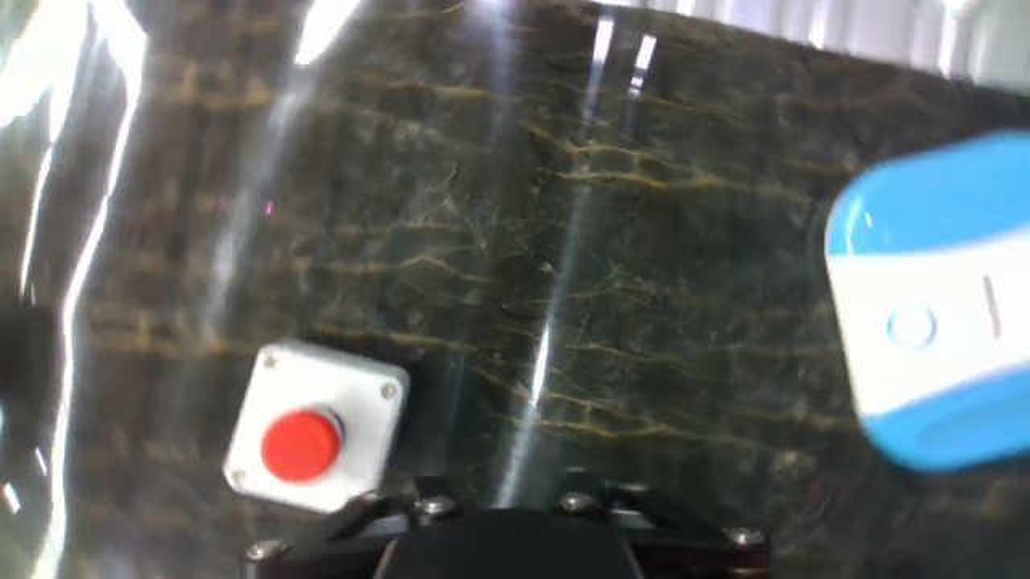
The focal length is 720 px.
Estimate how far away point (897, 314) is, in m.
0.406
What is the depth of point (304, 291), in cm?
41.6
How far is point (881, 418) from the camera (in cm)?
41.7
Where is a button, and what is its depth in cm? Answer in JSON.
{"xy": [301, 436], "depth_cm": 32.5}
